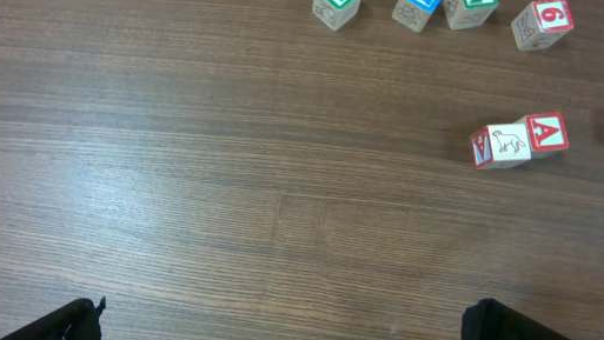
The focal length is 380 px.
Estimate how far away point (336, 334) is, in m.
0.294
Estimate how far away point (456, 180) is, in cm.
31.8
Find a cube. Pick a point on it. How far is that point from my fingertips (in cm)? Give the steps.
Where the fingertips would meet: at (286, 319), depth ≈ 9.5 cm
Cube: at (548, 133), depth ≈ 29.5 cm
Forward = object depth - fingertip depth = 29.5 - 9.5 = 20.0 cm
Right of the fingertips ≈ 20.2 cm
Down from the fingertips ≈ -7.3 cm
Straight-line distance = sqrt(forward^2 + right^2 + down^2) = sqrt(20.0^2 + 20.2^2 + (-7.3)^2) = 29.3 cm
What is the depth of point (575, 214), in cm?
31.2
